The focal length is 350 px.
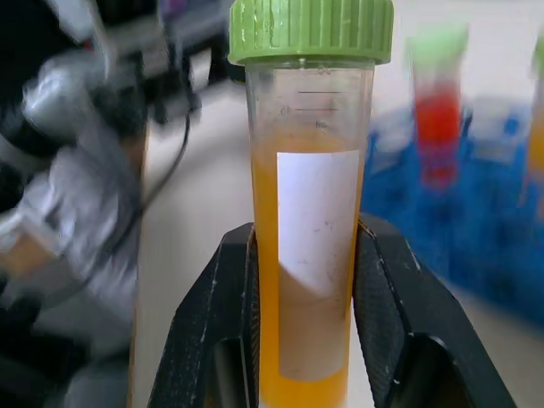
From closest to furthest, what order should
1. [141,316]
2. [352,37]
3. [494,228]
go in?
1. [352,37]
2. [494,228]
3. [141,316]

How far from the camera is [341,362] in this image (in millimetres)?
96

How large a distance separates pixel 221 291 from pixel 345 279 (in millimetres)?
32

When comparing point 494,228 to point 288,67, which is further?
point 494,228

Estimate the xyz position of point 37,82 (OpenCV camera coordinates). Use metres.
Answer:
(-0.207, -0.108, 0.307)

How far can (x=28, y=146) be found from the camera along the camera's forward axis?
315 millimetres

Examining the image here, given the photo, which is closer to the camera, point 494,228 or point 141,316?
point 494,228

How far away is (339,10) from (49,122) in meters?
0.32

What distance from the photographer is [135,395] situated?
0.24 m

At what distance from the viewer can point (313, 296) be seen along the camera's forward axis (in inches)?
3.25

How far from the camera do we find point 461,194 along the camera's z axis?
21.3 centimetres

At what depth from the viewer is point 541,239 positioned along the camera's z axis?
0.583 feet

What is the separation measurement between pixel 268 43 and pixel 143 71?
225mm

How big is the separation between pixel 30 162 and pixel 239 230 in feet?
1.08

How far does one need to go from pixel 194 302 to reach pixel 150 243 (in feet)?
1.08

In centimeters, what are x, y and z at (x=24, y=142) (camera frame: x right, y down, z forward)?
(-22.2, -5.5, 31.1)

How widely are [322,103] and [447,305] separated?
0.04 m

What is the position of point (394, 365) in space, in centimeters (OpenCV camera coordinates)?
(2.1, 2.8, 6.1)

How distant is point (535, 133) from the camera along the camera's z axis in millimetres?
177

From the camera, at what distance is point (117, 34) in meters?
0.24

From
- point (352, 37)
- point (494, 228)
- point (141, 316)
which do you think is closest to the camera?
point (352, 37)

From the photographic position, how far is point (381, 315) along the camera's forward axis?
0.07 meters

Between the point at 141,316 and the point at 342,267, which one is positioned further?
the point at 141,316
